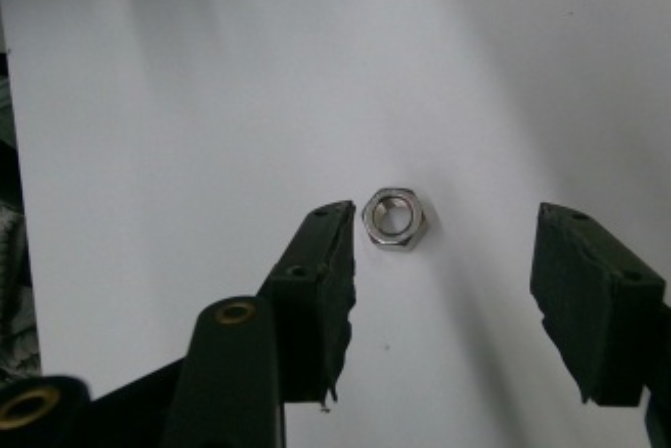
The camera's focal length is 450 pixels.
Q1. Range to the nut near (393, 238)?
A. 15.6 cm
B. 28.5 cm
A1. A

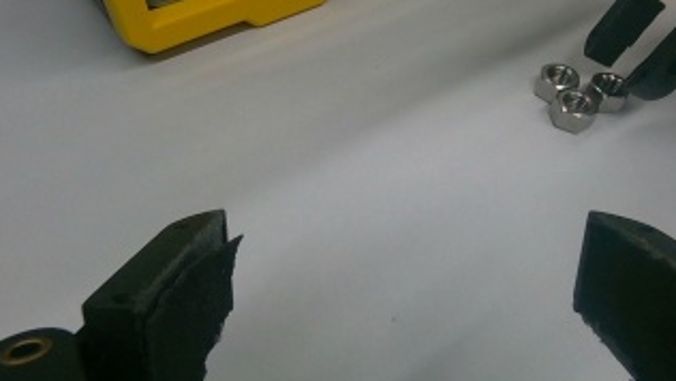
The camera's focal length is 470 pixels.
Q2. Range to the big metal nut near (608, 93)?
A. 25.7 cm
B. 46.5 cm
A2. A

